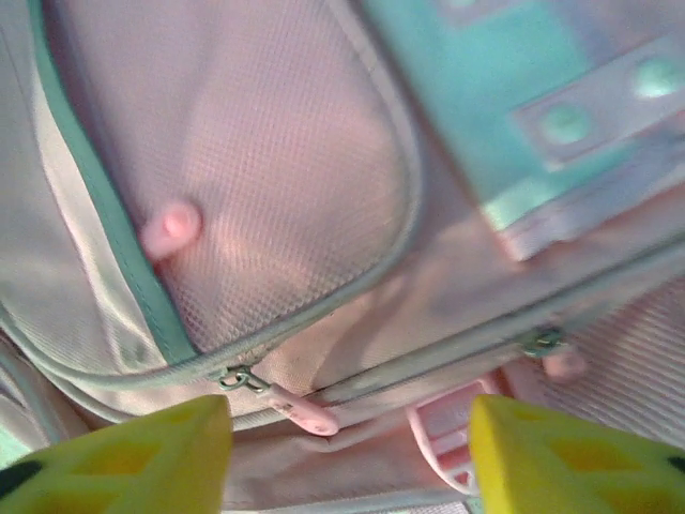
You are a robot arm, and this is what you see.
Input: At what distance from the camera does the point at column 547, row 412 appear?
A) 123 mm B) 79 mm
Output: B)
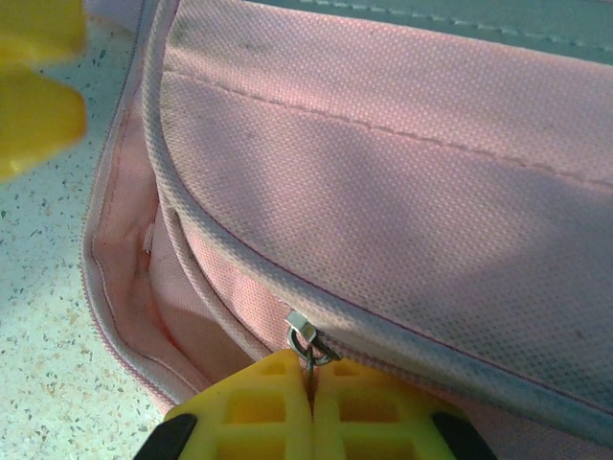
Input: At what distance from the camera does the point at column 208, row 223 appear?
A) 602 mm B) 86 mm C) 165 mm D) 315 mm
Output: B)
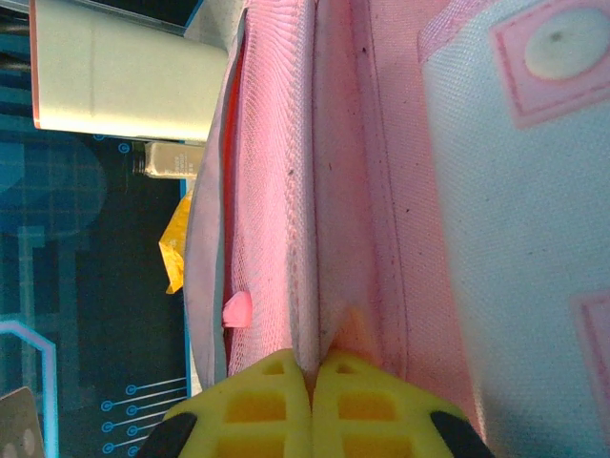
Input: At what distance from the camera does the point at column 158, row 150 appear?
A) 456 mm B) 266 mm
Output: A)
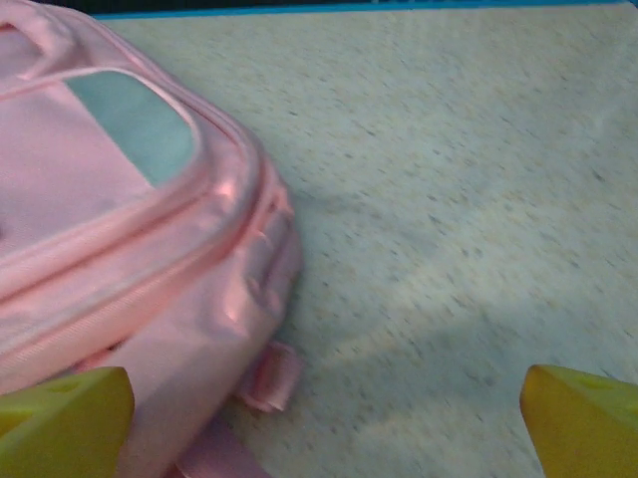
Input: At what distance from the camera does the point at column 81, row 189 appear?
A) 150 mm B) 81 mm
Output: A)
